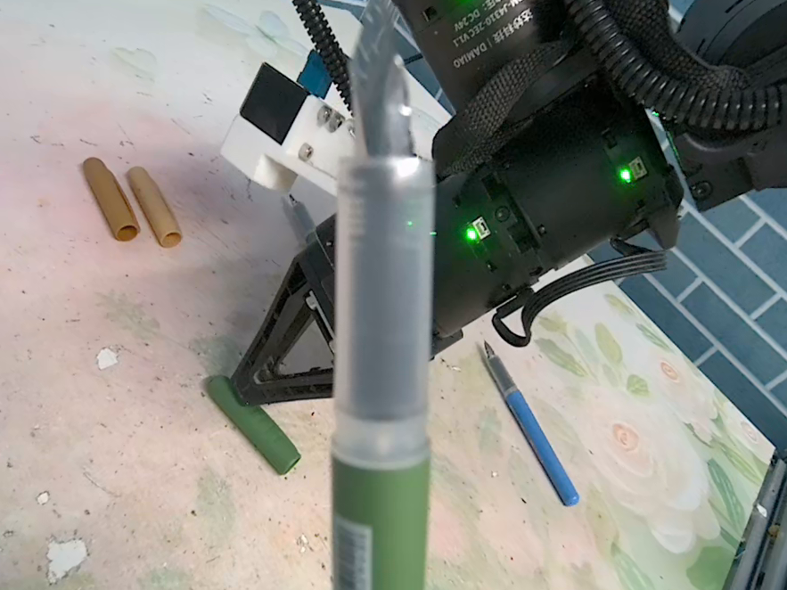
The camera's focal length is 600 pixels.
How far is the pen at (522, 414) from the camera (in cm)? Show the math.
Physical size ≈ 12.3 cm
Edge pixels: (483, 344), (574, 505)
Size in the image = √((574 − 483)² + (505 − 344)²) = 185 px
Depth = focal length × physical size / size in the image = 600 × 12.3 / 185 = 39.9 cm
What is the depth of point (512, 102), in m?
0.18
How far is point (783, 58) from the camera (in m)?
0.16
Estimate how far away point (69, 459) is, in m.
0.26
